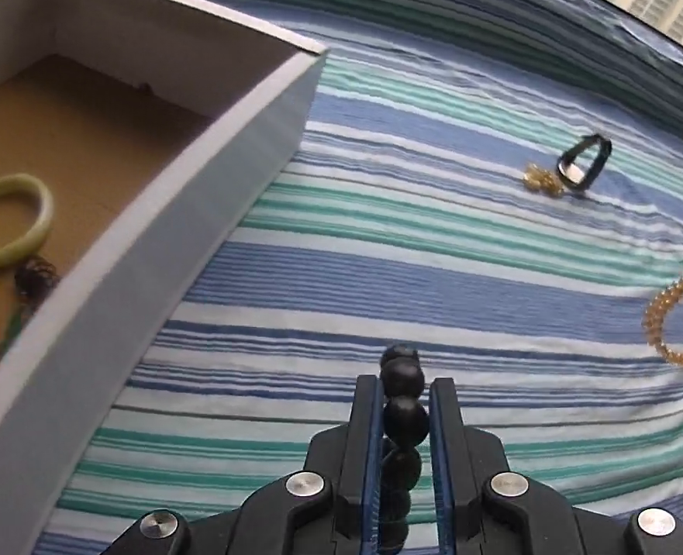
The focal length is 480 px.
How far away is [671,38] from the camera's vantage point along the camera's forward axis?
709mm

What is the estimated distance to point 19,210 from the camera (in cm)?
28.6

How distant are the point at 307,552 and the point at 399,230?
31.8cm

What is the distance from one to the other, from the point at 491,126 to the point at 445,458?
1.605ft

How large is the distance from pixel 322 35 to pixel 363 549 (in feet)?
1.868

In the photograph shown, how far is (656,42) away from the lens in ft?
2.118

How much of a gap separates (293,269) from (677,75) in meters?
0.777

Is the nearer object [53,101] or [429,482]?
[429,482]

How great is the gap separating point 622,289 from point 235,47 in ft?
1.326

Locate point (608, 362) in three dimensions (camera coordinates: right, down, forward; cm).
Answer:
(21.6, 7.1, 34.4)

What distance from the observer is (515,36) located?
61.0 cm

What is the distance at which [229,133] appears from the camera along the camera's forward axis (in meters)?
0.242

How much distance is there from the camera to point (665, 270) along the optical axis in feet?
1.440

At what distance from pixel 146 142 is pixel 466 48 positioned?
1.581 ft

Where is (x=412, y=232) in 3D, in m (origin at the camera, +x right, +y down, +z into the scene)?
(0.056, -0.036, 0.372)

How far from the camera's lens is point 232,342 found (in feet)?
0.922

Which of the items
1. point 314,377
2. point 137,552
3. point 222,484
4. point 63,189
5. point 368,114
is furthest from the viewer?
point 368,114

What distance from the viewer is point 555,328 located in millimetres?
352

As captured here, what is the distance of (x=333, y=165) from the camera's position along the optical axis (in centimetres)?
39.5

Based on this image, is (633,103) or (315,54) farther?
(633,103)

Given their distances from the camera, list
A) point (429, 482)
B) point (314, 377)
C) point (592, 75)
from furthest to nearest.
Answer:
point (592, 75) > point (314, 377) > point (429, 482)

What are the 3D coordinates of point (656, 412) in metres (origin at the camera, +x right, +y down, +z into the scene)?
(0.259, 0.116, 0.325)
